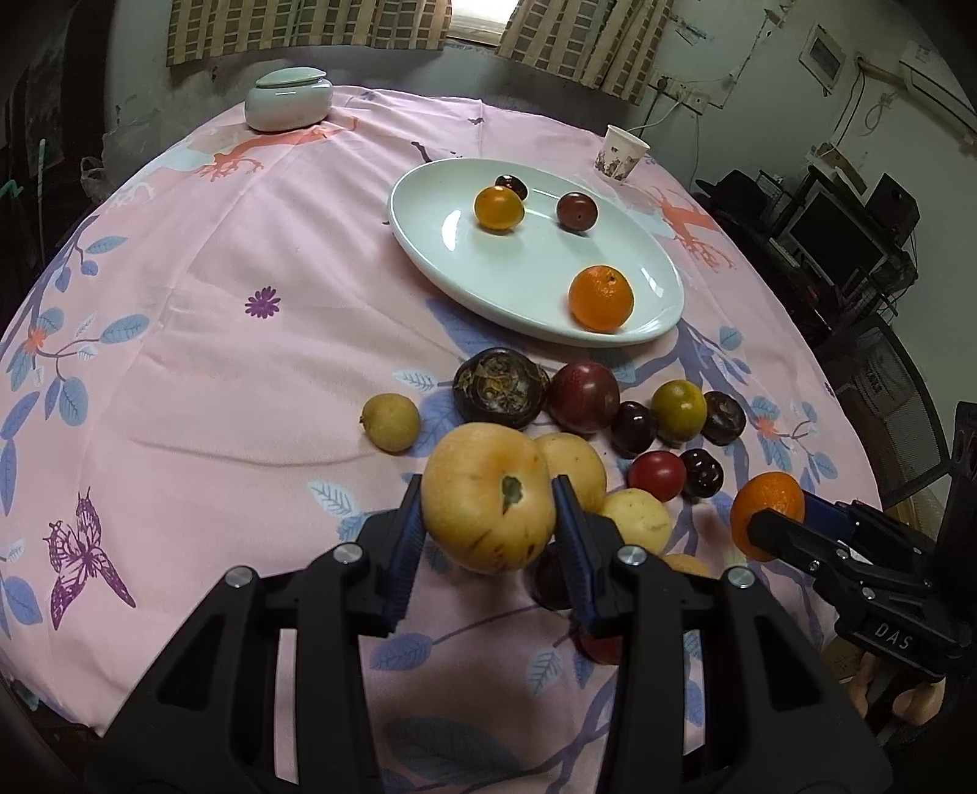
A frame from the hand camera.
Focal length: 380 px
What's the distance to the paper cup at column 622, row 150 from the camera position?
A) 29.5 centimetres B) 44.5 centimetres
B
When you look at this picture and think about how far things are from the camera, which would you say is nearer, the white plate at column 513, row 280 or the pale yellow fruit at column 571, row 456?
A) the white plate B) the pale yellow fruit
B
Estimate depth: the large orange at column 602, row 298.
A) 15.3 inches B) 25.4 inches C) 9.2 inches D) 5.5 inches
C
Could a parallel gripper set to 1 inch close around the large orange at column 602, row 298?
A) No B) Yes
A
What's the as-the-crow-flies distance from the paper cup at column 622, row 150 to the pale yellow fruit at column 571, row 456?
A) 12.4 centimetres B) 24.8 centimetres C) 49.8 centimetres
C
